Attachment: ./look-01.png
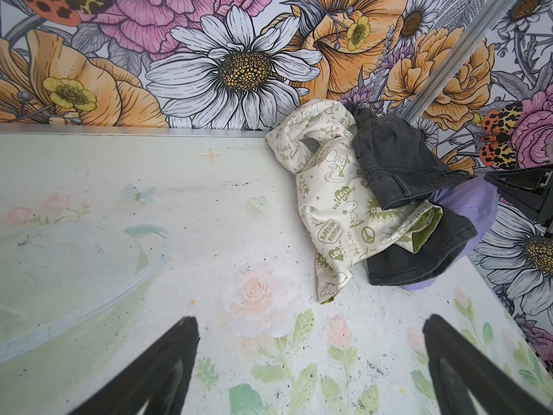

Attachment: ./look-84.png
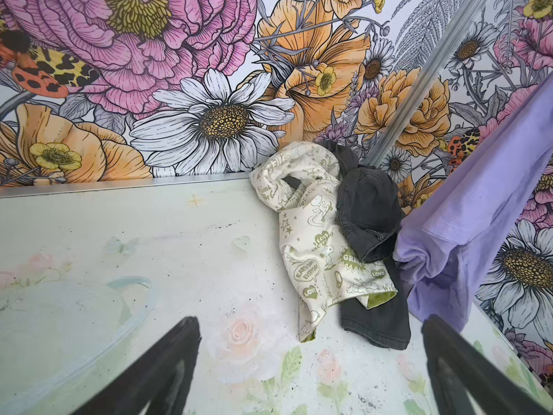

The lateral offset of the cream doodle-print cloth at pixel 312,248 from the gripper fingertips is 5 millimetres to the right.
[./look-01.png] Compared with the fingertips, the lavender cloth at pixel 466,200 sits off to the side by 248 millimetres to the right.
